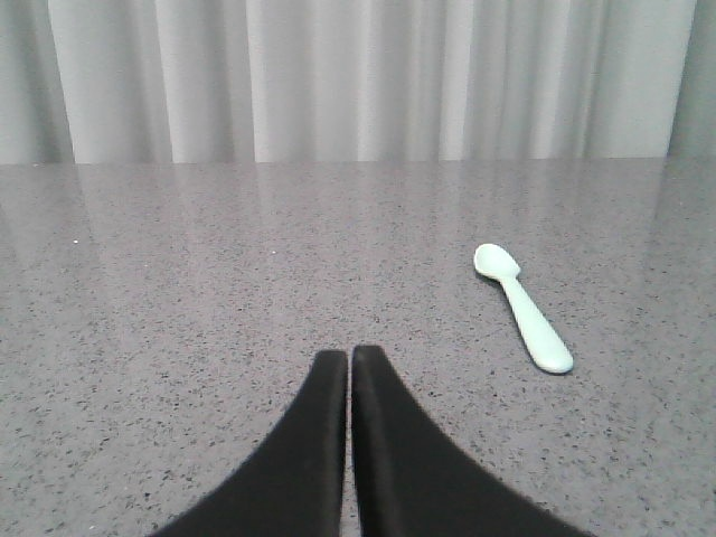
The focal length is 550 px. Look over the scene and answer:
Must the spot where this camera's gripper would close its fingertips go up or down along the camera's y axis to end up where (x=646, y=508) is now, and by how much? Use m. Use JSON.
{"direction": "down", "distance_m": 0.078}

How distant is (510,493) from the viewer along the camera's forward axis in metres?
0.07

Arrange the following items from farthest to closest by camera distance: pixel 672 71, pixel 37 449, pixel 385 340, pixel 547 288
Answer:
pixel 672 71 → pixel 547 288 → pixel 385 340 → pixel 37 449

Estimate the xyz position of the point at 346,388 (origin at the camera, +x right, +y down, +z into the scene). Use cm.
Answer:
(0.0, 2.6, 10.0)

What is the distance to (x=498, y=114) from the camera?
790 millimetres

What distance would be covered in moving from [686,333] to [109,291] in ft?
1.30

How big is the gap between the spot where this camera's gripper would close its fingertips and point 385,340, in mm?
232

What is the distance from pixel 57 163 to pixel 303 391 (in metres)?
0.81

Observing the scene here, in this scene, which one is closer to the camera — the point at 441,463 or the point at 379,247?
the point at 441,463

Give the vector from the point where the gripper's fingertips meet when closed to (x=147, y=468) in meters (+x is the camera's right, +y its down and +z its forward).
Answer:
(-0.090, 0.072, 0.135)

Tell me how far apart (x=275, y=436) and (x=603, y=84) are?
818 mm

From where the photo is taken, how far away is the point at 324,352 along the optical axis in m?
0.11

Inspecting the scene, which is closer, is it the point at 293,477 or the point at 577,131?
the point at 293,477

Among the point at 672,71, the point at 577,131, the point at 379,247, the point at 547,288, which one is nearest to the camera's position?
the point at 547,288

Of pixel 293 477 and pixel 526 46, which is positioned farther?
pixel 526 46

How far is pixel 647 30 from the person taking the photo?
0.72 m

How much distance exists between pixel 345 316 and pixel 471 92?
1.569ft

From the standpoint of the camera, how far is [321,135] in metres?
0.81

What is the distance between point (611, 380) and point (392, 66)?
0.55 meters

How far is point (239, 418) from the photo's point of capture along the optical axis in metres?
0.28

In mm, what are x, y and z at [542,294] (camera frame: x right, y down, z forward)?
(142, 36, 402)

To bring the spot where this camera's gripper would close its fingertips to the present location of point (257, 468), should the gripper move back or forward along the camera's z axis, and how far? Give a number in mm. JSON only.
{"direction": "back", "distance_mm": 46}

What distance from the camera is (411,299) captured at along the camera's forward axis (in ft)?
1.30

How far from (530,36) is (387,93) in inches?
7.92

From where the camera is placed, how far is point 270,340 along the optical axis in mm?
351

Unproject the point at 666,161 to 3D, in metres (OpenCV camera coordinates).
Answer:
(0.426, -0.111, 0.742)

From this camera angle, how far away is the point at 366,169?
2.399ft
